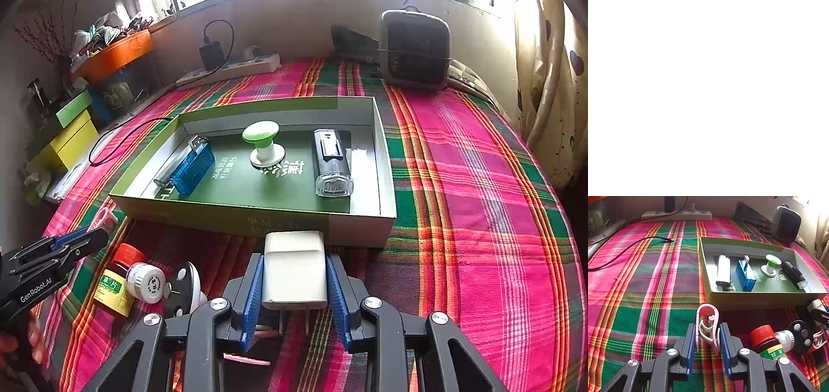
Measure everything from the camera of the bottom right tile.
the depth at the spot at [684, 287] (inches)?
7.3 inches

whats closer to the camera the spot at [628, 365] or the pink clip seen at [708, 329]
The spot at [628, 365]

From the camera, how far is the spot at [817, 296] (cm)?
18.0 centimetres

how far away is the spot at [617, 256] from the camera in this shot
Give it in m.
0.224 metres

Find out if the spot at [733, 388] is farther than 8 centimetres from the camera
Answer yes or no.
Yes

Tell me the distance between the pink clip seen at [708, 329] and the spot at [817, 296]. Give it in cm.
21.8 centimetres

